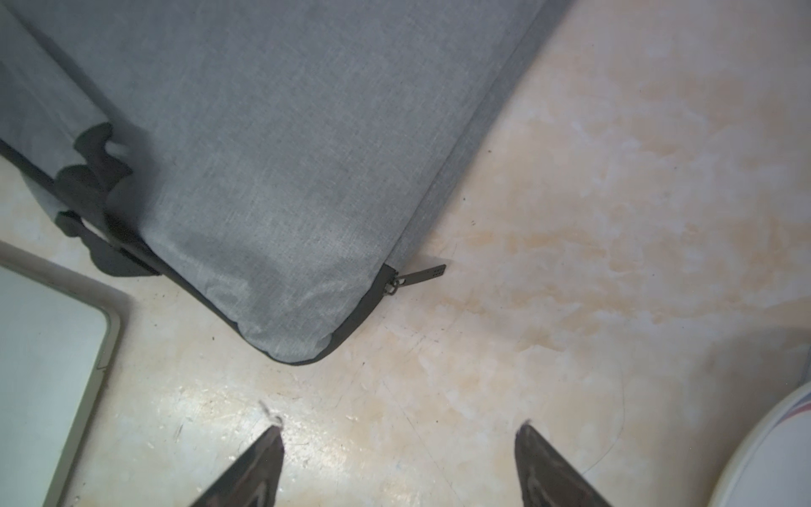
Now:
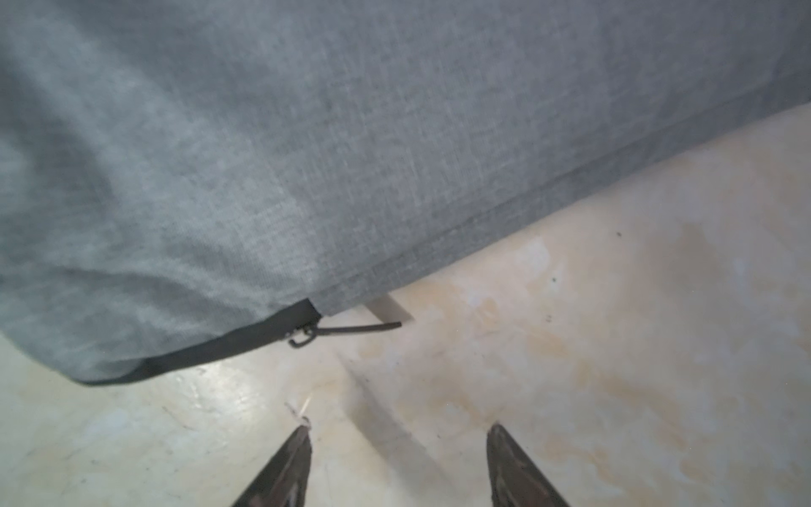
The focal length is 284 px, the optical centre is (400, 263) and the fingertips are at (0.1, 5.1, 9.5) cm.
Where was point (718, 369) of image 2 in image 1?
[600, 193]
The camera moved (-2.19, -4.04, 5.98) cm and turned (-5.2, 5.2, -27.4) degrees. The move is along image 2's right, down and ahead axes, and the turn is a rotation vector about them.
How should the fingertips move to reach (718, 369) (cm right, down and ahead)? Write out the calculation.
In image 1: (600, 193)
Lens distortion: small
With the camera's turn undone = (600, 193) rotated by (5.2, -5.2, 27.4) degrees = (581, 261)
Shift in x = 581 - 718 = -137 px
Pixels from centre = 581 - 400 = 181 px
Depth = (focal length * move right - pixels from centre * move ahead) / shift = (284 * (-2.19) - 181 * 5.98) / (-137) = (-621.96 - 1082.38) / (-137) = -1704.34 / (-137) = 12.4 cm
Right of the camera: about 13.9 cm
Down from the camera: about 4.3 cm
From the fingertips = (right, down, depth) - fingertips = (13.9, 4.3, 12.4) - (0.1, 5.1, 9.5) = (13.8, -0.8, 2.9) cm
Would the fingertips close on that exact spot? no
